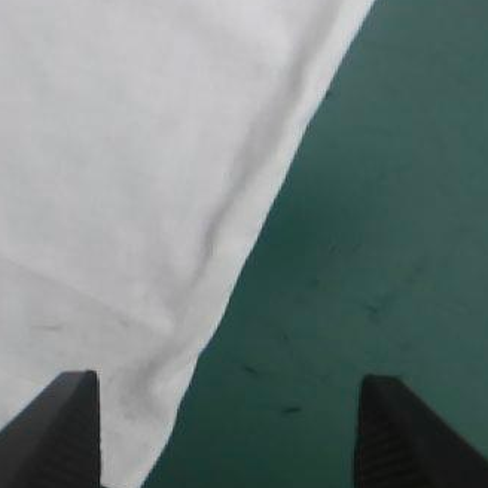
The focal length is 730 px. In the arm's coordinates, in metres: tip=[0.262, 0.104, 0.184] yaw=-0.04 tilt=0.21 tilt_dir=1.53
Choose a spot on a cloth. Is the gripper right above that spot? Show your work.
Cloth: pixel (29, 119)
Where the gripper would land: (223, 291)
Gap right in the image ≈ -0.057 m
Gap up in the image ≈ 0.049 m
Image right, in the arm's axes = (cos(yaw), sin(yaw)) = (cos(-0.04), sin(-0.04)) = (0.999, -0.040)
Image up, in the arm's axes = (-sin(yaw), cos(yaw)) = (0.040, 0.999)
Move = gap right × image right + gap up × image up = -0.057 × (0.999, -0.040) + 0.049 × (0.040, 0.999) = (-0.055, 0.051) m
New position = tip + move = (0.262, 0.104) + (-0.055, 0.051) = (0.207, 0.155) m
Distance to move = √((-0.055)² + 0.051²) = 0.075 m
Lined up (within 0.02 m)? 0.075 ≥ 0.02, so no
